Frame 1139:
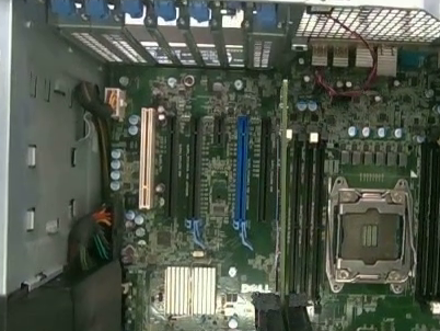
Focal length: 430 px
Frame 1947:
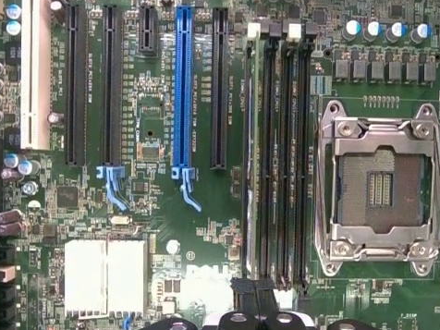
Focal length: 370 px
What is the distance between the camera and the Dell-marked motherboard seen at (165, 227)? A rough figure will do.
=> Roughly 22 cm from the viewpoint.
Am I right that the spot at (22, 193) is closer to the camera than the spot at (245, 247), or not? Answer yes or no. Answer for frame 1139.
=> yes
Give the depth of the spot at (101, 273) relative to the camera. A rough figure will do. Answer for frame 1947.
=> About 21 cm.
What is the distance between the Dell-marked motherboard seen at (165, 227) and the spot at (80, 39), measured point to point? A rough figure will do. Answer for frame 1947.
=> I'd say 12 cm.
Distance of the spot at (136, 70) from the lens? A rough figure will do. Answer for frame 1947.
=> Somewhere near 22 cm.
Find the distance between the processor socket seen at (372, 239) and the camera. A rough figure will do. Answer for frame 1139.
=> Looks like 37 cm.
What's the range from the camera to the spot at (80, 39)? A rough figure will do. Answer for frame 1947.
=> The spot at (80, 39) sits about 21 cm away.
